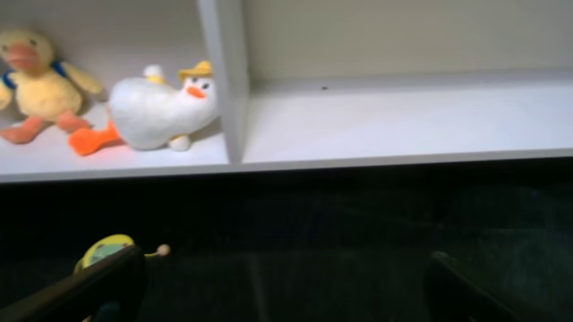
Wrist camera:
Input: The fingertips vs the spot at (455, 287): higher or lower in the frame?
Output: higher
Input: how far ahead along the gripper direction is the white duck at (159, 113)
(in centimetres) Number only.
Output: 20.4
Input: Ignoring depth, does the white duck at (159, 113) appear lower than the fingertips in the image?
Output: no
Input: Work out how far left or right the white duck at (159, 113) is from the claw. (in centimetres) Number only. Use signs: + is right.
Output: -12.8
